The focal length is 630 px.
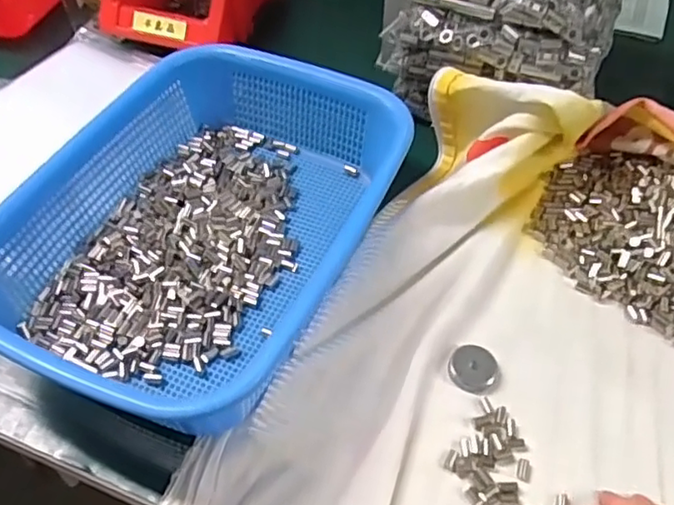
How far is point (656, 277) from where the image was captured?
17.17 inches

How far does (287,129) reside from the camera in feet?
1.71

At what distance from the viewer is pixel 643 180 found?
1.584ft

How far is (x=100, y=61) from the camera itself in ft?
1.98

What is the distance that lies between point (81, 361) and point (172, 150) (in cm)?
19.1

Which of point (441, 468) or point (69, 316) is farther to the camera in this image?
point (69, 316)

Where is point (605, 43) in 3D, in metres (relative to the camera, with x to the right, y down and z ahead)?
(0.202, -0.158, 0.479)

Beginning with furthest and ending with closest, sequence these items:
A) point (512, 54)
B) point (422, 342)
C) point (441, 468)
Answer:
1. point (512, 54)
2. point (422, 342)
3. point (441, 468)

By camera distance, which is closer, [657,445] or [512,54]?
[657,445]

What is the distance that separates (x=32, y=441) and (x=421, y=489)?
0.23 m

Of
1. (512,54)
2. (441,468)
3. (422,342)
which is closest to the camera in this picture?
(441,468)

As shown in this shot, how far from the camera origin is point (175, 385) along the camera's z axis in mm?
384

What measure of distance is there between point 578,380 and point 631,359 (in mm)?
40

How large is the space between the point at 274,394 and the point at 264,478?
0.162ft

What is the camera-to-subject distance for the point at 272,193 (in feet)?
1.59

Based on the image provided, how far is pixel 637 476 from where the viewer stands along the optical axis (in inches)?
14.22

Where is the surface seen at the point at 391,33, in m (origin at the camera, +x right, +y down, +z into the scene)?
(0.042, -0.169, 0.486)

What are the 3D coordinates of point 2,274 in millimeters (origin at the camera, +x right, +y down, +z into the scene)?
(-204, 14, 382)

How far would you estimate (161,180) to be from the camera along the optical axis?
0.48 metres

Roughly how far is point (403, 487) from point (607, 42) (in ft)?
1.18

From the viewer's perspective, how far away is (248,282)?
43.0 cm

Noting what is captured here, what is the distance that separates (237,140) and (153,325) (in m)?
0.18

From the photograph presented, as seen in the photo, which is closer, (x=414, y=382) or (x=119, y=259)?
(x=414, y=382)
